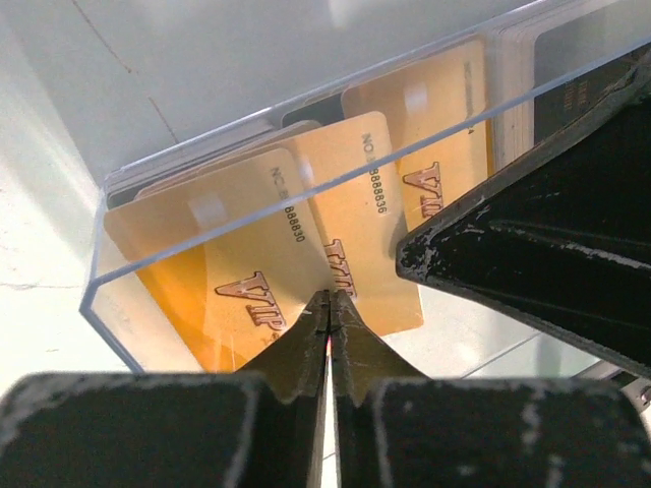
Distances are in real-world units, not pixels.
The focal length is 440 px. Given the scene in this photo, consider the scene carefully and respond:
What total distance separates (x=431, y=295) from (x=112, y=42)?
17.1 centimetres

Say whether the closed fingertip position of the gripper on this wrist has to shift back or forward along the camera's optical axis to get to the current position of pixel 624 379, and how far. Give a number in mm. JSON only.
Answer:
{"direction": "forward", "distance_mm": 198}

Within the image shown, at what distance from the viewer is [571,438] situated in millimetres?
31

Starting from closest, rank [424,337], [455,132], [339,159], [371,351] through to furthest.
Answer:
[371,351] < [339,159] < [455,132] < [424,337]

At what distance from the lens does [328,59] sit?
0.14 m

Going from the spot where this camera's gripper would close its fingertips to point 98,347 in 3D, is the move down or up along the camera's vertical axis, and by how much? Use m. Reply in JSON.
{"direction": "down", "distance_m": 0.019}

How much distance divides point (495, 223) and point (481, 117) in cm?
5.1

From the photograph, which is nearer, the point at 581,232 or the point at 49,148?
the point at 581,232

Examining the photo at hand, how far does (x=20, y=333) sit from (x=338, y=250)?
11.1cm

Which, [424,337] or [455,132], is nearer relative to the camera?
[455,132]

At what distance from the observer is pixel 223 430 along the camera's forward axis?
0.03 m

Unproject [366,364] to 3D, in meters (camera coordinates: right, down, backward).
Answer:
(0.008, 0.023, -0.084)

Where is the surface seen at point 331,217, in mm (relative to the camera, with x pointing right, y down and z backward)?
(2, -8, -131)

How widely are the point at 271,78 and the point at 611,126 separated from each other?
9.5 centimetres

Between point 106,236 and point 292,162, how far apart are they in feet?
0.18

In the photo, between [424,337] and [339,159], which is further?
[424,337]

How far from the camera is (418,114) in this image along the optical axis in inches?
5.87

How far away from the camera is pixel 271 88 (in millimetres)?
140

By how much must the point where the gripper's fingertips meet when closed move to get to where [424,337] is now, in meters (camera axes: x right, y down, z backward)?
(0.053, 0.031, -0.086)

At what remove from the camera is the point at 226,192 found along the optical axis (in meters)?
0.12

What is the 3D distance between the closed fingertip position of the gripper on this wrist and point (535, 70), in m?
0.11

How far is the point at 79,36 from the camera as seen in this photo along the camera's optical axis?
0.12 m

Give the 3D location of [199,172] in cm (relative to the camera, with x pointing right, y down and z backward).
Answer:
(-3.5, -2.0, -12.5)

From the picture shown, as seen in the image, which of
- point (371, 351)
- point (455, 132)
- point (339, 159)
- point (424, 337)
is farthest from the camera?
point (424, 337)

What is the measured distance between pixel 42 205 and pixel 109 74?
0.146 ft

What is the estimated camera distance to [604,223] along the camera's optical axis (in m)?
0.10

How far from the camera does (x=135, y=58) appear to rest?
12.2 cm
